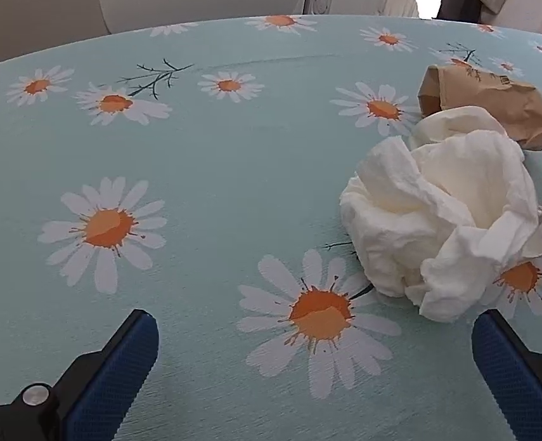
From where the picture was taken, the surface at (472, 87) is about 19.4 cm away.
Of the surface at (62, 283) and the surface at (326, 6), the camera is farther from the surface at (326, 6).
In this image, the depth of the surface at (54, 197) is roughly 17.1 cm.
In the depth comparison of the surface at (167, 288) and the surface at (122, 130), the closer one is the surface at (167, 288).
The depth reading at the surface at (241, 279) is 15.4 cm.
